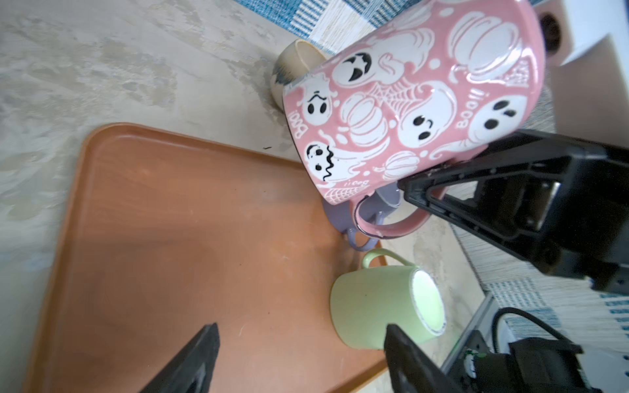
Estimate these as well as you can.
**Describe the move, relative to the hand, that would put the fingertips at the pink ghost-print mug at (433, 86).
A) right: 65 mm, up: 82 mm and forward: 53 mm
B) left: 65 mm, up: 82 mm and forward: 53 mm
C) left: 65 mm, down: 82 mm and forward: 53 mm
D) right: 65 mm, down: 82 mm and forward: 53 mm**
A

**Is my end effector aligned on the orange-brown plastic tray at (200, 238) inside 50 mm?
A) Yes
B) No**
B

**sideways offset the green mug at (376, 296) vs gripper
A) right: 81 mm
B) left: 81 mm**
A

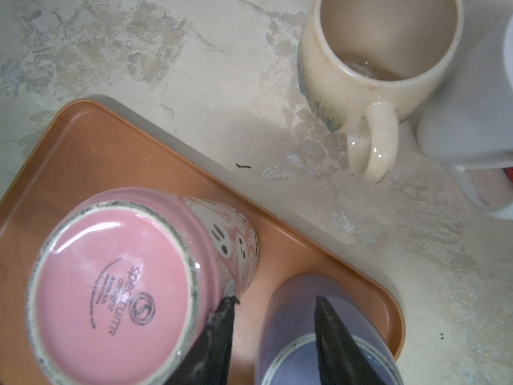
**Describe the move, relative to the hand, that would put the fingertips at the pink ghost-print mug.
A) right: 51 mm, up: 26 mm and forward: 4 mm
B) left: 51 mm, up: 26 mm and forward: 4 mm
C) left: 51 mm, down: 26 mm and forward: 4 mm
D) right: 51 mm, down: 26 mm and forward: 4 mm**
B

